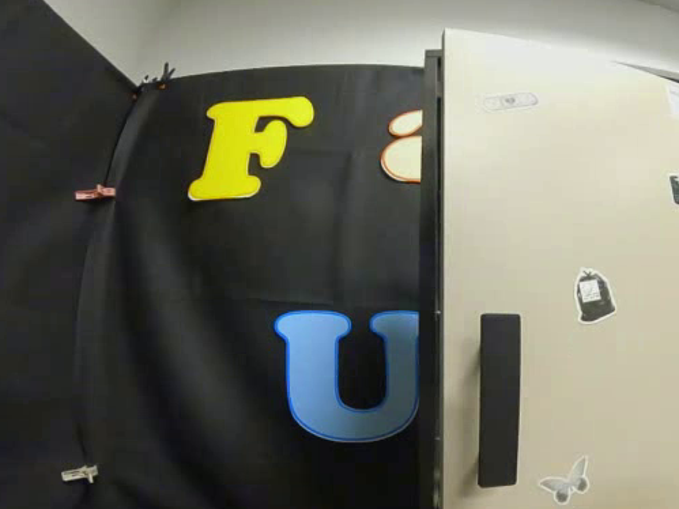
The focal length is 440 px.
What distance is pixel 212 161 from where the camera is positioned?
1013 mm

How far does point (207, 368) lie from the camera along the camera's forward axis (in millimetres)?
874

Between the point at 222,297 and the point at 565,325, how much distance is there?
746 millimetres

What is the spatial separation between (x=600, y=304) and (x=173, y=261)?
878 millimetres

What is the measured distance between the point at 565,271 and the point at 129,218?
3.202 feet

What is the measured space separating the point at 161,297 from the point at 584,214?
86.0cm

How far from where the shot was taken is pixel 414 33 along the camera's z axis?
1109 mm

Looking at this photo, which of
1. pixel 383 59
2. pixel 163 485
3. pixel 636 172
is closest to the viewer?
pixel 636 172

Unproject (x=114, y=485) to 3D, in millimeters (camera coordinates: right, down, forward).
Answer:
(-572, 562, 796)

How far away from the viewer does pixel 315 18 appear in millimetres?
1171

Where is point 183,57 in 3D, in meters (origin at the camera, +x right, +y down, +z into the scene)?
(-0.524, -0.713, 1.189)

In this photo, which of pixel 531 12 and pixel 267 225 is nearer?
pixel 267 225

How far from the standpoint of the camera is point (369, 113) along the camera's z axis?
1014mm

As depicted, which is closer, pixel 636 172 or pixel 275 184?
pixel 636 172

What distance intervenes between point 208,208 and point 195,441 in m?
0.58

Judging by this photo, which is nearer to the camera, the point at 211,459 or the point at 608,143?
the point at 608,143

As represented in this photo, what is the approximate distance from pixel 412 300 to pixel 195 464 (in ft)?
2.06

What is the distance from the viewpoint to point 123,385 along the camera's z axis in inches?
34.27

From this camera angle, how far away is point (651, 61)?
100.4 cm

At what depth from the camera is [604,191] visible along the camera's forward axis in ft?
1.08

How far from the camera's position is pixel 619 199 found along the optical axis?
32.8 cm

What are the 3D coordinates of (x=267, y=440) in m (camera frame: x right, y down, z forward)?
(-0.164, 0.418, 0.810)

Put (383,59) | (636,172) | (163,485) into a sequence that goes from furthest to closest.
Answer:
1. (383,59)
2. (163,485)
3. (636,172)
